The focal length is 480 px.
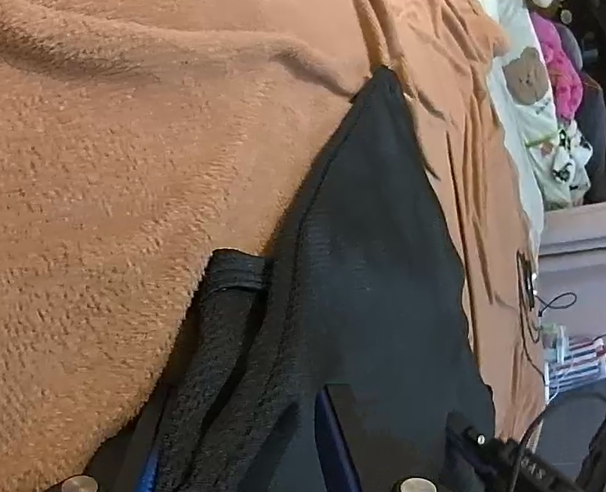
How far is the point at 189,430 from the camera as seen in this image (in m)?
0.11

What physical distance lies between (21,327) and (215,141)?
0.09 m

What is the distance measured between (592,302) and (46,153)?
2096 millimetres

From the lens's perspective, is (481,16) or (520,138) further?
(520,138)

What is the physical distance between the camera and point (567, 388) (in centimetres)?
179.7

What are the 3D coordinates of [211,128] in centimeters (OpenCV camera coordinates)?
(-2.9, -3.8, 15.1)

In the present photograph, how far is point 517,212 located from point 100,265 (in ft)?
2.96

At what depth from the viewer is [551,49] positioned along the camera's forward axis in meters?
1.56

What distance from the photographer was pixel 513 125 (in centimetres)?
135.4

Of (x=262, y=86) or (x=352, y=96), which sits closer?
(x=262, y=86)

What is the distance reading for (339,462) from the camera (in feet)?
0.30

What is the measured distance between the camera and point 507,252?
2.456 ft

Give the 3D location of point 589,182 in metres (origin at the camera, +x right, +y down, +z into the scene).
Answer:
(1.250, -0.286, 1.810)

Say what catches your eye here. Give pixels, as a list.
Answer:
- black garment (361,261)

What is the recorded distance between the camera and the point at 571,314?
180.1 cm

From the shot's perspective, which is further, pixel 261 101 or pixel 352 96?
pixel 352 96

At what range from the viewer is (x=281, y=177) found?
0.614ft
